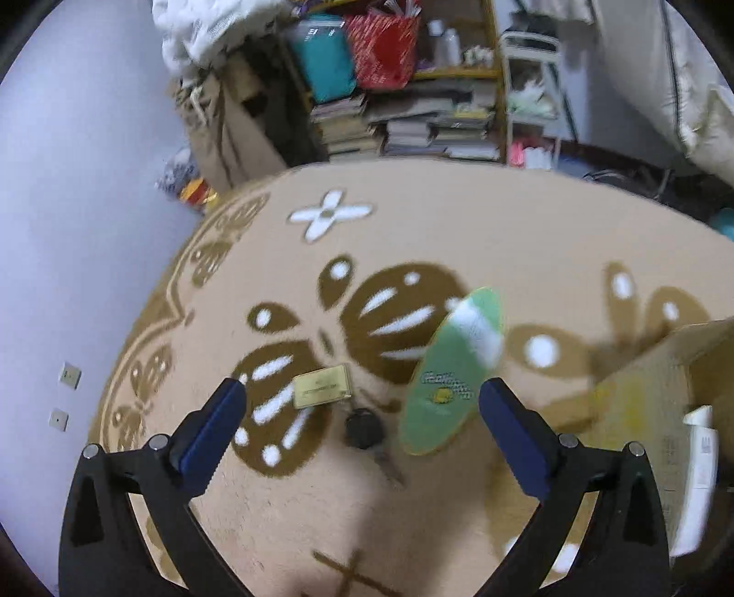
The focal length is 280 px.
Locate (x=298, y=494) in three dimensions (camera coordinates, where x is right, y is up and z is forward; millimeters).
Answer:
(-51, -155, 184)

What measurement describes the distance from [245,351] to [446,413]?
196 millimetres

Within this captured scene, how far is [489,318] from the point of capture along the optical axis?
208 mm

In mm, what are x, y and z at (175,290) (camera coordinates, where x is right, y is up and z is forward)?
(-297, 15, 377)

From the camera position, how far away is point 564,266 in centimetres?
22.6

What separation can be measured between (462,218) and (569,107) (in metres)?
1.135

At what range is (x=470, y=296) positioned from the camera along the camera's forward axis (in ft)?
0.734

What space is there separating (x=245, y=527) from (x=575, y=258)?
1.323 ft

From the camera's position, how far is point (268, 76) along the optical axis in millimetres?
808

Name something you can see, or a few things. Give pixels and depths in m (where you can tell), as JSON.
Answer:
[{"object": "green oval disc", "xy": [452, 371], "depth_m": 0.202}, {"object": "black key fob", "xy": [363, 430], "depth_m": 0.200}, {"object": "rug", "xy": [459, 229], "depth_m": 0.281}, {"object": "cardboard box", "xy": [651, 391]}, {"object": "gold card", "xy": [323, 385], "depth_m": 0.228}]

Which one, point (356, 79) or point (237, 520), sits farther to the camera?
point (356, 79)

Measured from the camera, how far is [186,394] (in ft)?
0.839

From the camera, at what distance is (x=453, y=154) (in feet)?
2.958

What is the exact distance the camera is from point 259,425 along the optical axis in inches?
8.68

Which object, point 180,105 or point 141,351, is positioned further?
point 180,105

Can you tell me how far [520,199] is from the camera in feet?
0.941

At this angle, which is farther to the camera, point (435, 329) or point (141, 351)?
point (141, 351)

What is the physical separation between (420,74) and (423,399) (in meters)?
0.938
